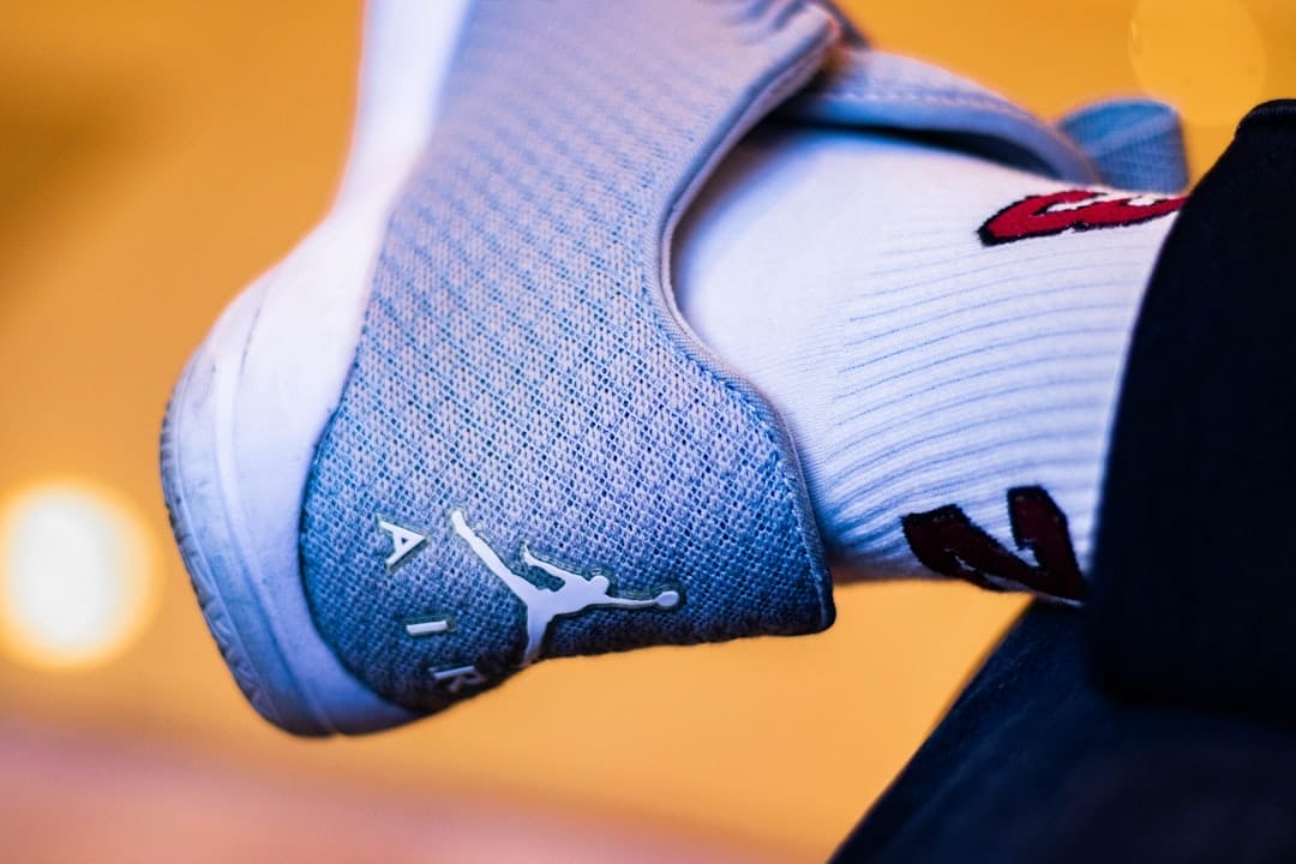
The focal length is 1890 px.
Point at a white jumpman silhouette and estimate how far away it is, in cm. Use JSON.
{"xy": [551, 599], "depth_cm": 37.7}
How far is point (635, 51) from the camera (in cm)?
42.6
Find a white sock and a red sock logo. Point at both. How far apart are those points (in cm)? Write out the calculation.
White sock: at (919, 328), depth ≈ 36.7 cm
Red sock logo: at (1071, 213), depth ≈ 37.0 cm
Offset across the image ≈ 3.8 cm
Depth offset = 37.0 − 36.7 = 0.3 cm
Distance = √(offset across the image² + depth offset²) = √(3.8² + 0.3²) = 3.8 cm
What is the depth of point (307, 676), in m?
0.406
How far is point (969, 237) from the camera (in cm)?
37.5
